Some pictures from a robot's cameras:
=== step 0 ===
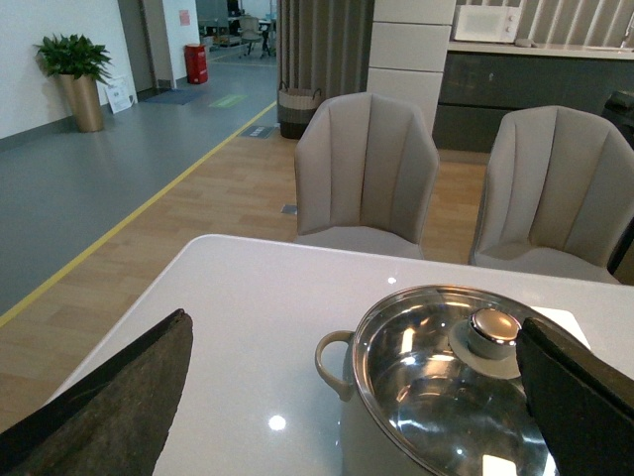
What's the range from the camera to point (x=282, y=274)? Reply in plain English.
Its depth is about 73.8cm.
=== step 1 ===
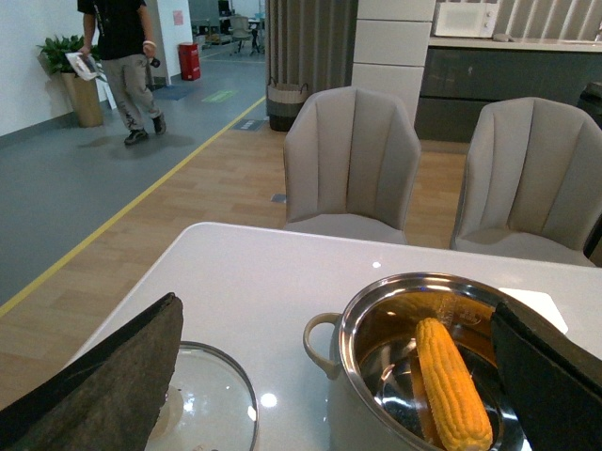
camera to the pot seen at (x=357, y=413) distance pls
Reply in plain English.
Roughly 33.2cm from the viewpoint.
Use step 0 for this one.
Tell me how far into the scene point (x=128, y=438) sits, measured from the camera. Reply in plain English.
Depth: 7.3cm.
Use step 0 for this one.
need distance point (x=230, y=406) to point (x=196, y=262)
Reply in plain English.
Close to 34.1cm.
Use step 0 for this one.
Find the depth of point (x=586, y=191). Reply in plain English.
Looks like 130.1cm.
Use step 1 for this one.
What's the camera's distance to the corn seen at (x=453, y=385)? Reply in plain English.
Depth: 38.0cm.
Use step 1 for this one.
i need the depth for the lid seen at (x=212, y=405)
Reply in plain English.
Somewhere near 46.6cm.
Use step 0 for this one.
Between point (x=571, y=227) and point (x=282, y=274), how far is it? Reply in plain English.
114.5cm or so.
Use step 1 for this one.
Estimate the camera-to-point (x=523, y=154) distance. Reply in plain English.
It's about 129.4cm away.
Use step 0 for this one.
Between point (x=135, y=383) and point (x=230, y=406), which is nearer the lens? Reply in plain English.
The closer one is point (x=135, y=383).
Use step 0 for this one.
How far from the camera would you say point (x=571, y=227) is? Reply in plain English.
136.7cm, roughly.
